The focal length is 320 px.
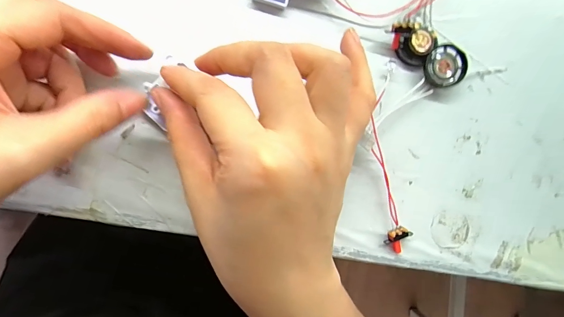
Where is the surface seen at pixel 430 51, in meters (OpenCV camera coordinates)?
(0.090, -0.065, 0.197)

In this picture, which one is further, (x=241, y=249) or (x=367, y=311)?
(x=367, y=311)

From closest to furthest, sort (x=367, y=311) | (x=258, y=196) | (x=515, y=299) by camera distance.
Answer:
(x=258, y=196) → (x=515, y=299) → (x=367, y=311)

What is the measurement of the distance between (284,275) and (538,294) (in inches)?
31.31

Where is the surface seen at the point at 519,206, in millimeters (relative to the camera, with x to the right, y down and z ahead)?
(151, 31, 207)

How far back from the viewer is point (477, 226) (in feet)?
0.677

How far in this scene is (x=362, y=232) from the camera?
20.1cm

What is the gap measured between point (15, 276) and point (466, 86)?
19.04 inches

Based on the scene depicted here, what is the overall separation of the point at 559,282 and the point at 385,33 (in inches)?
7.63

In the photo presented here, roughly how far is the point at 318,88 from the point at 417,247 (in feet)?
0.411

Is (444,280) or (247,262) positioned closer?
(247,262)

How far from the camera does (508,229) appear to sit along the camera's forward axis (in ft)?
0.675

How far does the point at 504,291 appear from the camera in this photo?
0.878 metres

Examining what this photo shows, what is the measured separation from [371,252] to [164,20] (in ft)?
0.659

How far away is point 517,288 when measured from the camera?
2.677 ft

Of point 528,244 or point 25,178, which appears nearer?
point 25,178

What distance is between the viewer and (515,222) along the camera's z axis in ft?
0.676

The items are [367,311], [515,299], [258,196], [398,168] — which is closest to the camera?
[258,196]

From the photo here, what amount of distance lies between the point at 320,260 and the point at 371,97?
0.274 ft

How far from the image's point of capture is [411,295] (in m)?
0.970

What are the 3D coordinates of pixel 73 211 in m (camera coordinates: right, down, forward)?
(-0.119, 0.030, 0.185)

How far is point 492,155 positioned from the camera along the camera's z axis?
0.207 m

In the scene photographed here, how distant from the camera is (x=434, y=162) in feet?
0.669
